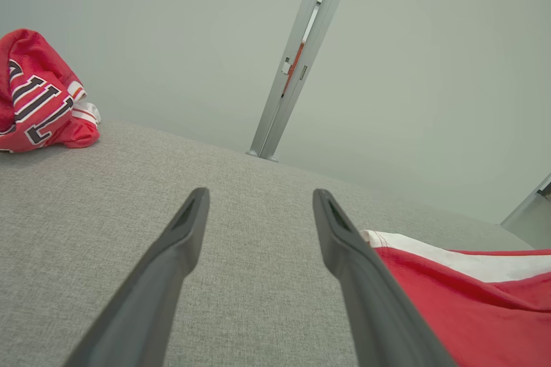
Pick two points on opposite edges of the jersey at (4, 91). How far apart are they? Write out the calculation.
Physical size ≈ 10.6 cm
Edges: (1, 38), (9, 152)
Size in pixels = √((9 − 1)² + (152 − 38)²) = 114 px
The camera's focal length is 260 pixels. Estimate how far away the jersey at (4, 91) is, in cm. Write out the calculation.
Depth = focal length × physical size ÷ size in pixels = 260 × 10.6 ÷ 114 = 24.2 cm
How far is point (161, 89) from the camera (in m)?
0.66
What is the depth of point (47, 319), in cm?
15.2
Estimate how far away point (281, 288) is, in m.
0.22
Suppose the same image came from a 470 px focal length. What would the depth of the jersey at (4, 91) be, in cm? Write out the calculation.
Depth = focal length × physical size ÷ size in pixels = 470 × 10.6 ÷ 114 = 43.7 cm
